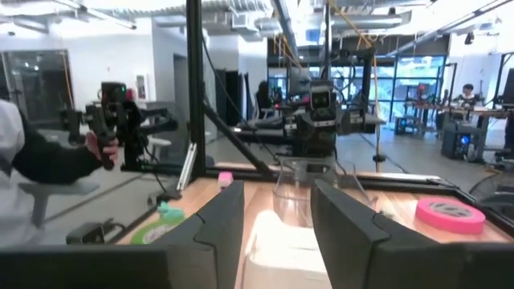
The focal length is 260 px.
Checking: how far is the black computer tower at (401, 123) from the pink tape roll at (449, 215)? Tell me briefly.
~557.5 centimetres
